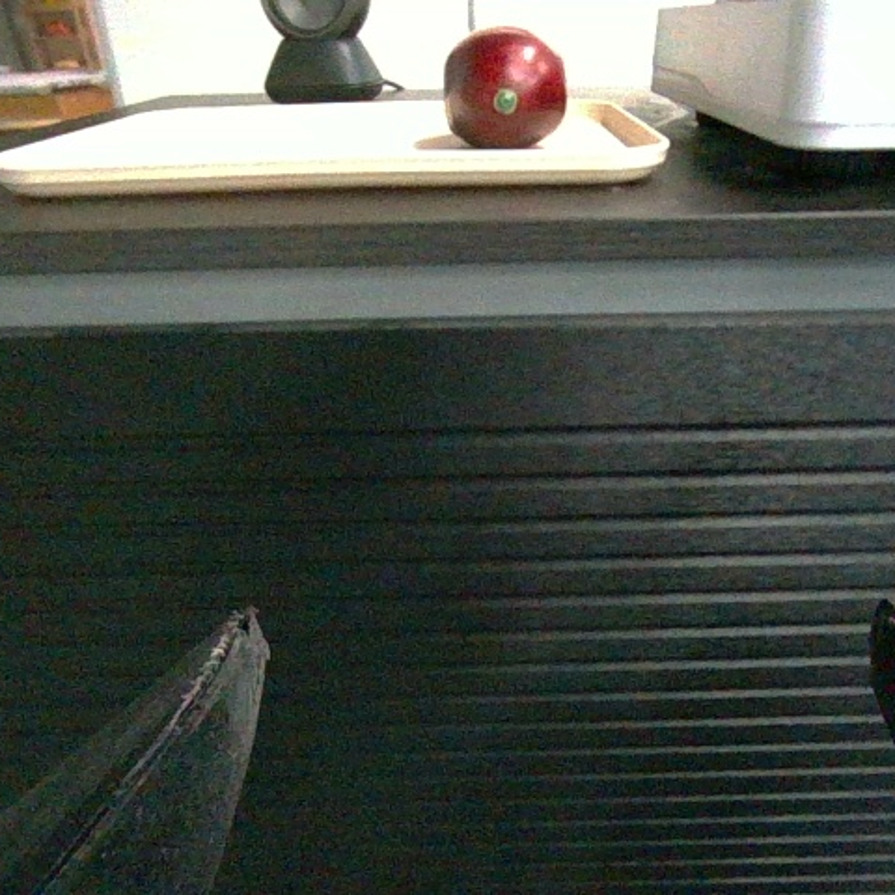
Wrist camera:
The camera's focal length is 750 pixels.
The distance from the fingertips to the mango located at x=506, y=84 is 30.8 cm.
